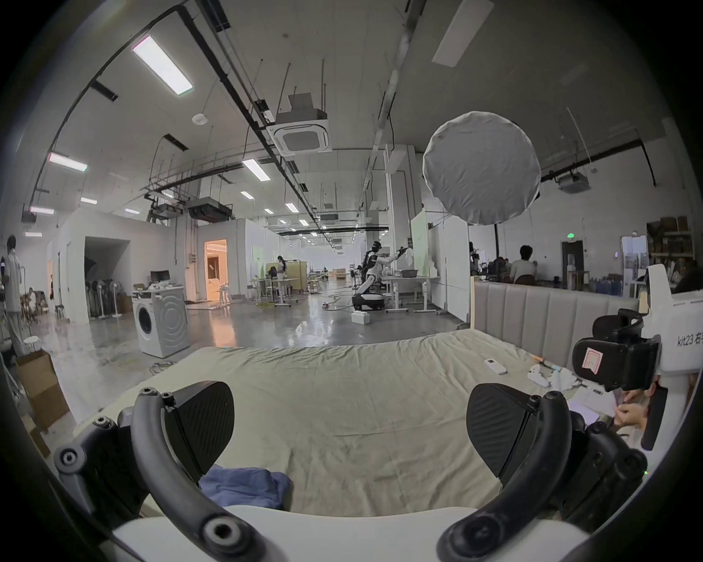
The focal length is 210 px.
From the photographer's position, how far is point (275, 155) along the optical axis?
4.093 meters

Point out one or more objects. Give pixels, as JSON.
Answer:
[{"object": "crumpled blue cotton shirt", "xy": [243, 486]}]

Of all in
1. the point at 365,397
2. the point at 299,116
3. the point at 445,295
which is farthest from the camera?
the point at 445,295

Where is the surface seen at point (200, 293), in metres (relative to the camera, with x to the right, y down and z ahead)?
(-5.492, 0.411, 6.295)

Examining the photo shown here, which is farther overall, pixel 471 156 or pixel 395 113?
pixel 395 113

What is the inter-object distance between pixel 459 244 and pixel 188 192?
27.622 feet

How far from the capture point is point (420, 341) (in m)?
1.244

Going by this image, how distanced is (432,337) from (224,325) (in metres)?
3.881

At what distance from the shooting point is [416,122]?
4490 millimetres

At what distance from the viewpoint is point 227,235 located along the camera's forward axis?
21.418 feet

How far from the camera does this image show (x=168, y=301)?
6.355ft

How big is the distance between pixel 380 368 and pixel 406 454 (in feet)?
1.729

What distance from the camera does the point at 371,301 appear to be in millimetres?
4489

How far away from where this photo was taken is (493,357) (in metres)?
0.864

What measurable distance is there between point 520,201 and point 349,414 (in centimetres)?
159.5

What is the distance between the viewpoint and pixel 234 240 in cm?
657.1

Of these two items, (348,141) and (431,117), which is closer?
(431,117)

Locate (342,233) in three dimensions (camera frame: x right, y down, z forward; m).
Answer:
(-0.350, -1.795, 7.587)
